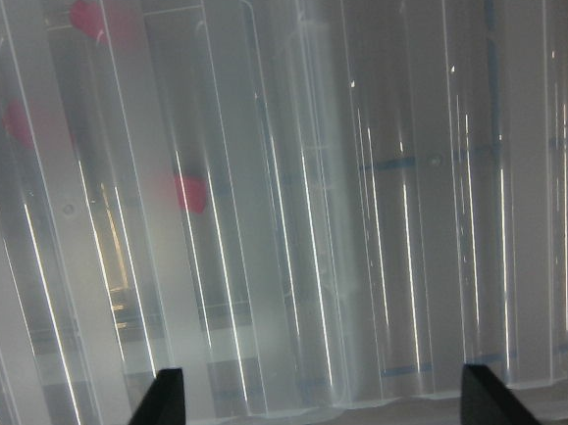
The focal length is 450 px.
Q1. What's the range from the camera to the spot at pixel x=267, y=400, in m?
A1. Approximately 0.345m.

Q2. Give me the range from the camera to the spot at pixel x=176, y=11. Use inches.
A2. 11.4in, roughly.

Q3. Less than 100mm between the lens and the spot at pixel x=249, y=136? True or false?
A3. false

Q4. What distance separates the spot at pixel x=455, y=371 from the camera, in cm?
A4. Estimated at 34.2cm.

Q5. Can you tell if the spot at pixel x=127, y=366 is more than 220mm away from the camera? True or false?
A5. true

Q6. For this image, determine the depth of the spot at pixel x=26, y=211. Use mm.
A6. It's roughly 316mm from the lens.

